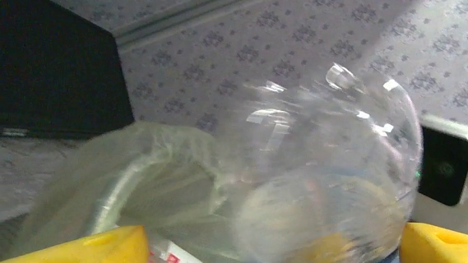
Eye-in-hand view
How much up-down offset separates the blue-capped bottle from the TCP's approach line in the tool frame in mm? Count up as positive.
19
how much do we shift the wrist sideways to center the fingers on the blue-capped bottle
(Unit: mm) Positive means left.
-12
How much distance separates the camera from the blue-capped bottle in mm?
82
